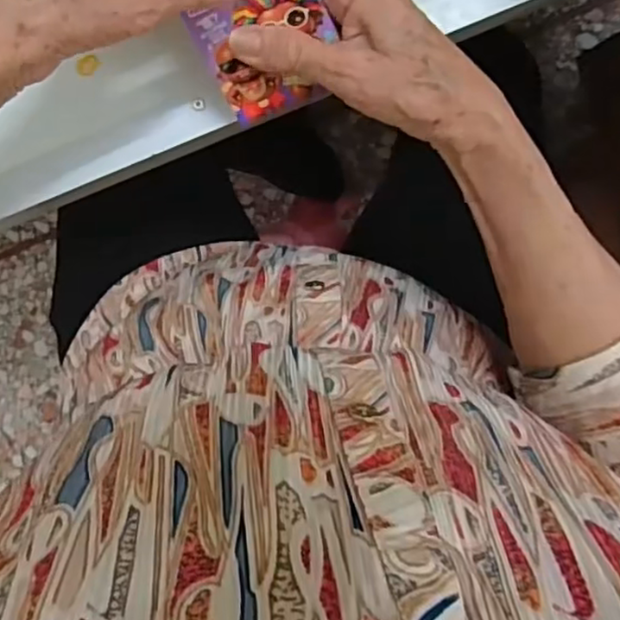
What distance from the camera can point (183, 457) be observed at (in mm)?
256

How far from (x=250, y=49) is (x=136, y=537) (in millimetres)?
210

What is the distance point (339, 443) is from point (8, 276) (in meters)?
0.89

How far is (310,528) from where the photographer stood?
236mm

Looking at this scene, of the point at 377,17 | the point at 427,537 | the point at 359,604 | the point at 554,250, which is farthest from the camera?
the point at 554,250

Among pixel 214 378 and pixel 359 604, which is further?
pixel 214 378

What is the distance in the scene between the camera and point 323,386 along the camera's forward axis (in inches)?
12.00

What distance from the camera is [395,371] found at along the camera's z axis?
1.068 feet

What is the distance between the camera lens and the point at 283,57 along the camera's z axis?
288mm

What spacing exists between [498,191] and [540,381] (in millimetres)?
107

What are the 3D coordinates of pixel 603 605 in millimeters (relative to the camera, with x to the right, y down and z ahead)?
(85, 85, 233)

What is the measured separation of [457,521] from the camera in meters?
0.26

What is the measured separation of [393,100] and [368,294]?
6.05 inches

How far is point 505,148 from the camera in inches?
11.98

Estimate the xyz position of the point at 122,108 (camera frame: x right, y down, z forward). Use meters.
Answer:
(-0.111, -0.119, 0.355)

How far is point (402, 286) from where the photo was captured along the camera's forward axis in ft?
1.44

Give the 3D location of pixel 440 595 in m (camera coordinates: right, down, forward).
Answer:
(0.035, 0.080, 0.218)

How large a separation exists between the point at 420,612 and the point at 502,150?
19.2 centimetres

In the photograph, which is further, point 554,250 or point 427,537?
point 554,250

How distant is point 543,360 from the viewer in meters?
0.36

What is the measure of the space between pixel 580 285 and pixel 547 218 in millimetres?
37

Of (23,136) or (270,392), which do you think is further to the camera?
(23,136)

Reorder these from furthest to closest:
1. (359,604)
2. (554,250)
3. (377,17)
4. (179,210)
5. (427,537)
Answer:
(179,210)
(554,250)
(377,17)
(427,537)
(359,604)
